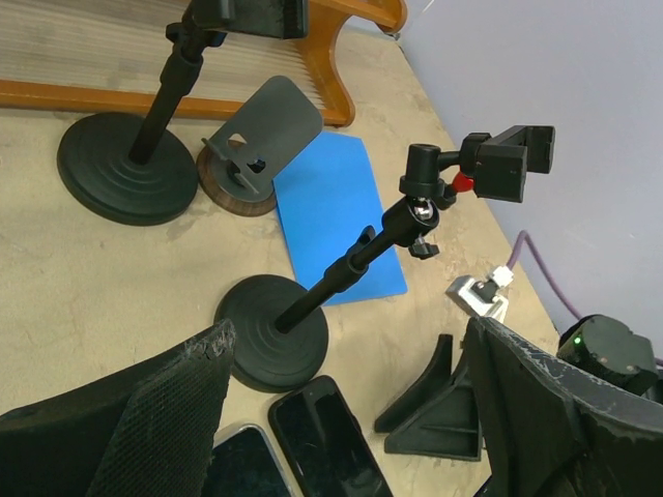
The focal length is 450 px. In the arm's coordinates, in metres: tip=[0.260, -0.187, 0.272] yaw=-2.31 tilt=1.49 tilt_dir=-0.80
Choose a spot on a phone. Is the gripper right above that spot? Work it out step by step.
Phone: pixel (316, 429)
Going straight down, the gripper lands at: (146, 460)
Offset right in the image ≈ 0.129 m
Offset up in the image ≈ 0.042 m
Image right, in the arm's axes = (cos(yaw), sin(yaw)) = (cos(-2.31), sin(-2.31)) = (-0.674, -0.739)
Image up, in the arm's axes = (-sin(yaw), cos(yaw)) = (0.739, -0.674)
Move = offset right × image right + offset up × image up = 0.129 × (-0.674, -0.739) + 0.042 × (0.739, -0.674) = (-0.056, -0.124) m
Target = tip + move = (0.260, -0.187) + (-0.056, -0.124) = (0.204, -0.311) m
Length of the move = √((-0.056)² + (-0.124)²) = 0.136 m
Lined up (within 0.02 m)? 0.136 ≥ 0.02, so no
